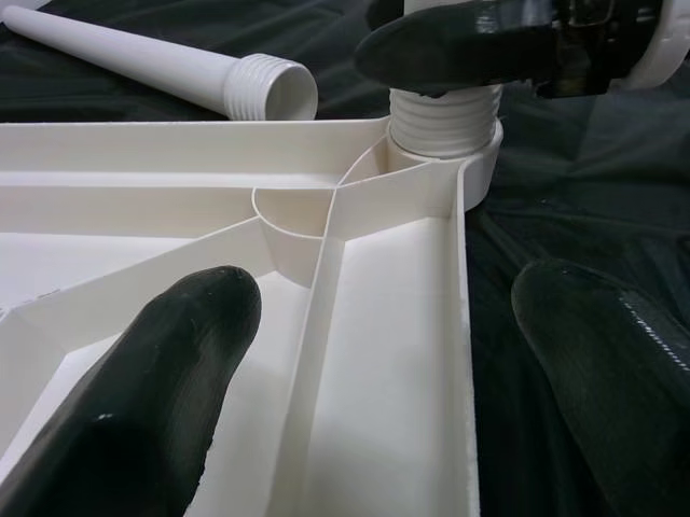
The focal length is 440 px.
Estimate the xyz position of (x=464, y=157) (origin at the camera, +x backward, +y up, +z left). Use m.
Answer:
(-0.192, 0.044, -0.051)

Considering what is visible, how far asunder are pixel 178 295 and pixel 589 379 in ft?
0.23

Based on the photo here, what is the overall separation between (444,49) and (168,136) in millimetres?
142

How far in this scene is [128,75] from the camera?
1.134ft

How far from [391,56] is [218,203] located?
0.356ft

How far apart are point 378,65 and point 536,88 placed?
6.4 centimetres

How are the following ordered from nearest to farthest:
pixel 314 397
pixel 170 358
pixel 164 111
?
pixel 170 358 < pixel 314 397 < pixel 164 111

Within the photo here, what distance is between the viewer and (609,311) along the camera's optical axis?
0.07 m

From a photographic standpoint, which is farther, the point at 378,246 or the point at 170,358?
the point at 378,246

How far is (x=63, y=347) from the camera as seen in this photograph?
0.18 meters

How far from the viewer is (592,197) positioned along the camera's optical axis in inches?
8.46

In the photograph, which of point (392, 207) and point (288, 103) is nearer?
point (392, 207)

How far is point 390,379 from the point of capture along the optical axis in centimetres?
15.3

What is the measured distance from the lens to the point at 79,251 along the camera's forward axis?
0.23m

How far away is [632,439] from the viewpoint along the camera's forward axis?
6.2cm

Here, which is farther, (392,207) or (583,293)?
(392,207)

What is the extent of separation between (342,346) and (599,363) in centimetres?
10.6

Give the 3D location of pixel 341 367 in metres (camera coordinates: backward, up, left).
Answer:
(-0.158, -0.040, 0.003)

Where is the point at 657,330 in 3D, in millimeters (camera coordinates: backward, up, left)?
(-65, -11, -46)

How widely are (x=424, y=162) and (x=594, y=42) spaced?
76mm

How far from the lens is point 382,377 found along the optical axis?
0.505 feet

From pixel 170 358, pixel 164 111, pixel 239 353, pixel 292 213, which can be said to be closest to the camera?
pixel 170 358

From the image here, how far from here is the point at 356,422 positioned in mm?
143
